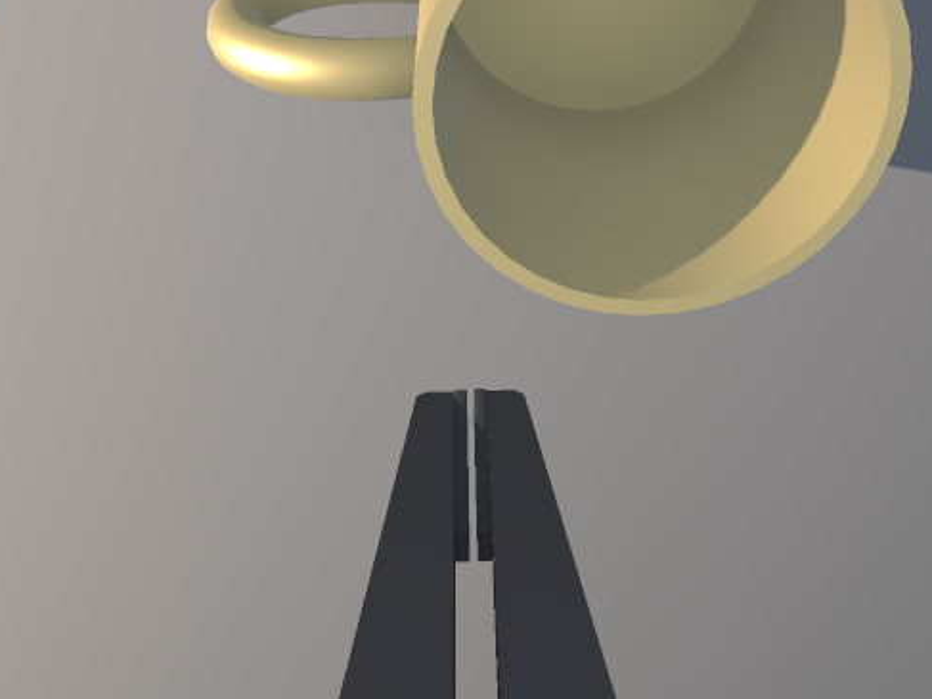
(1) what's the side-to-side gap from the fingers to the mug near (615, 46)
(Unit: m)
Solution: right by 0.033 m
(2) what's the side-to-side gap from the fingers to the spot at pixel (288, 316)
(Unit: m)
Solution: left by 0.044 m
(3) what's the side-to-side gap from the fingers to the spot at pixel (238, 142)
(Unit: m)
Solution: left by 0.051 m
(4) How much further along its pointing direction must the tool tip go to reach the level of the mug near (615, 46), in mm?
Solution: 127 mm
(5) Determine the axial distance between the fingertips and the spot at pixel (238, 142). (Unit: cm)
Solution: 13.2 cm
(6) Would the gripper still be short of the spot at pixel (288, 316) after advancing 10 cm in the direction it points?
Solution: yep
